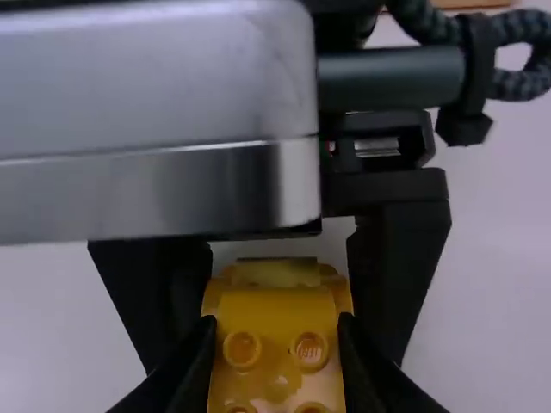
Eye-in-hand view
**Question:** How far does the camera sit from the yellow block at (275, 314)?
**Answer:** 0.086 m or so.

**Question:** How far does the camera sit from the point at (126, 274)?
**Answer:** 0.092 m or so.

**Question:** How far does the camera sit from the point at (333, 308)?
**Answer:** 0.087 m or so.

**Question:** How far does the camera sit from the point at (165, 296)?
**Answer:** 0.097 m or so.

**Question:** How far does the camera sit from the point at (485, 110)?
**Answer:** 0.224 m or so.

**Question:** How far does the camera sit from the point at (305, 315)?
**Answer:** 0.085 m or so.

